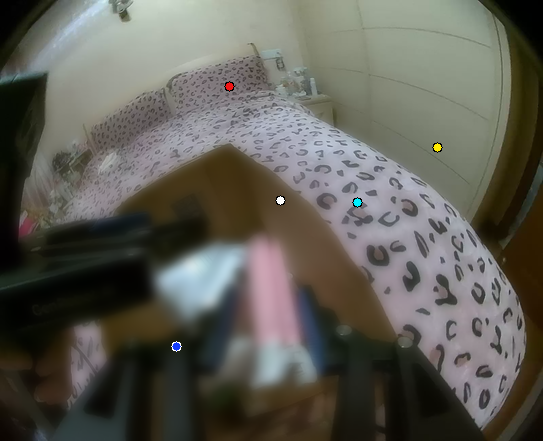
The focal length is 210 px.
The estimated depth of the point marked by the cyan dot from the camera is 318 mm.
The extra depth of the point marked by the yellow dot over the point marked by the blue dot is 572 mm.
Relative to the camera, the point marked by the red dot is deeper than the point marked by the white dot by 1078 mm.
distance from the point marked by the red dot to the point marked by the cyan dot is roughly 1446 mm
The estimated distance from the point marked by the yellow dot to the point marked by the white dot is 955 mm.
